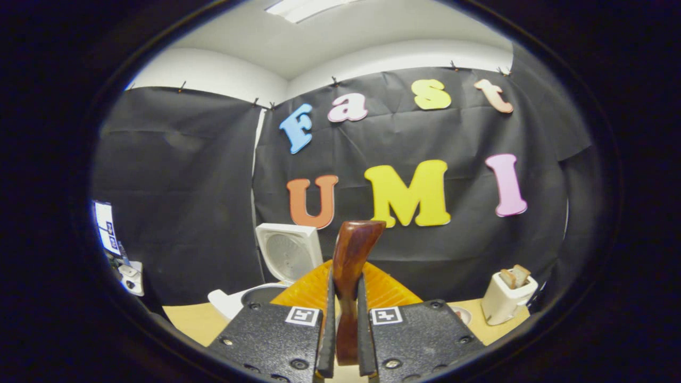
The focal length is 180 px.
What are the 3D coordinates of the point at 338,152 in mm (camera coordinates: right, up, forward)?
(-24, 241, 837)

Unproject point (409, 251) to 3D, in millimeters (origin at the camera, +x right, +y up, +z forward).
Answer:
(285, -274, 654)

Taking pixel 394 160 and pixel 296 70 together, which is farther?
pixel 296 70

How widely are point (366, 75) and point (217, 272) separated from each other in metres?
1.828

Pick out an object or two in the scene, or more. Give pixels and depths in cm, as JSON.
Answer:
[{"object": "spoon", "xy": [348, 276], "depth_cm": 10.0}]

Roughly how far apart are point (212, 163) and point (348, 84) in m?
1.088

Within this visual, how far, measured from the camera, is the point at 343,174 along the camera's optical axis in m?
0.809

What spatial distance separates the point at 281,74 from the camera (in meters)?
1.732

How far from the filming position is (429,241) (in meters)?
0.627

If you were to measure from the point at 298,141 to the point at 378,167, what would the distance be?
1.652 feet

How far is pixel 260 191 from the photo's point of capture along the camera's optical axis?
1.028 meters

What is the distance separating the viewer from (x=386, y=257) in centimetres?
69.0

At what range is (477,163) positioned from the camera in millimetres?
566

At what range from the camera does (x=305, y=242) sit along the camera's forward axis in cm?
39.7

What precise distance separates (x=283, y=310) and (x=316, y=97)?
120.8 centimetres

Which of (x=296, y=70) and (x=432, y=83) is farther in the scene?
(x=296, y=70)

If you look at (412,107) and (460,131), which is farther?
(412,107)

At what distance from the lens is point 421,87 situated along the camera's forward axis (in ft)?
2.279
